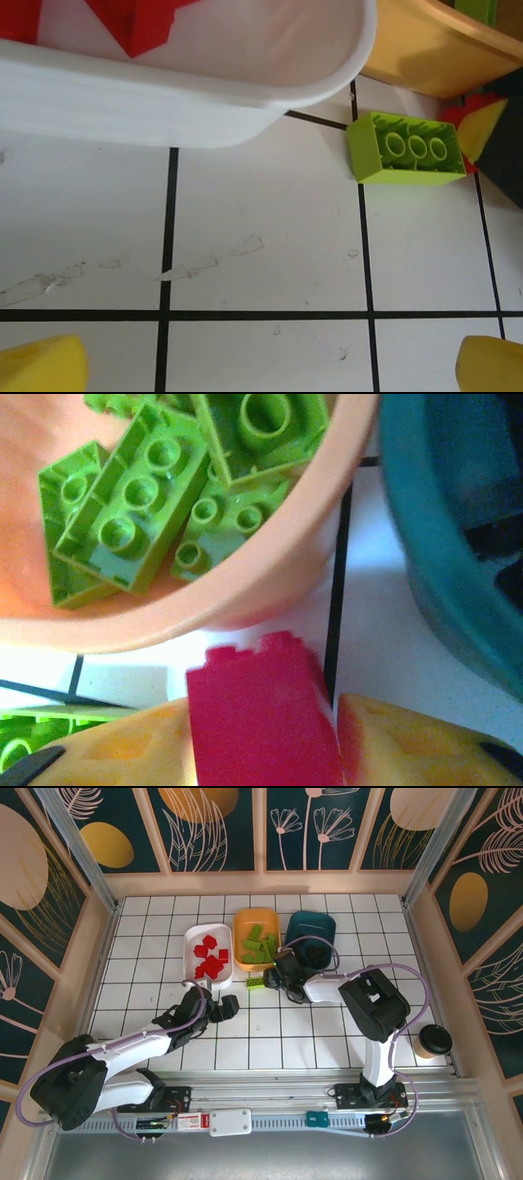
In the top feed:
distance from fingertips to the loose green brick at <406, 148> (inches) = 5.6
